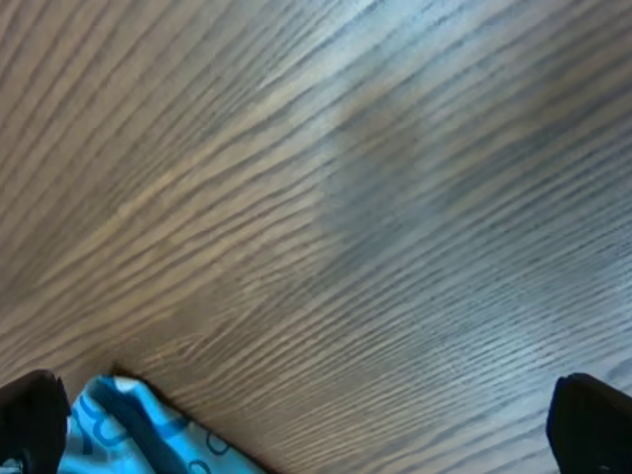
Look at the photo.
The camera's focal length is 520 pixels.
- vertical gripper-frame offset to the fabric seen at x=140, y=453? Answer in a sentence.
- Nudge it 15 cm down.
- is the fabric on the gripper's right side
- no
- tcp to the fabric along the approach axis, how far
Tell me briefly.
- Looks like 11 cm.
